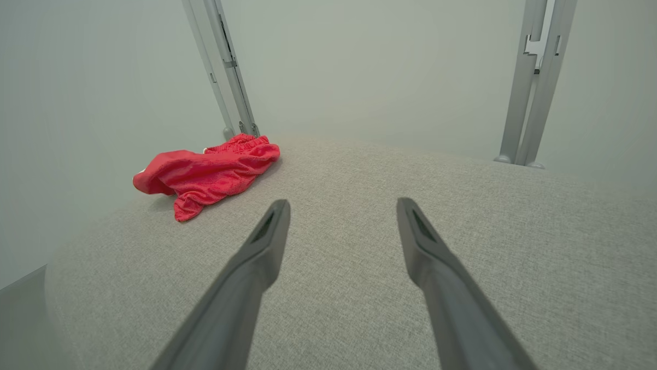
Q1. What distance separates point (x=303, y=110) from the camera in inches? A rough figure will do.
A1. roughly 40 inches

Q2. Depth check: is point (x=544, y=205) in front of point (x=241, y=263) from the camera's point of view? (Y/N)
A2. N

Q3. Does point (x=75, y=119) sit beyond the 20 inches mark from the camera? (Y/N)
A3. Y

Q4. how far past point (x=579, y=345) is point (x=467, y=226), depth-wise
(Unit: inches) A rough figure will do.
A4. roughly 4 inches

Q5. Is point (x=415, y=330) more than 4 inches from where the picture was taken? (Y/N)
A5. Y

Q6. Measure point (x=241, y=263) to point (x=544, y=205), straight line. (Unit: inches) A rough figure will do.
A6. roughly 13 inches

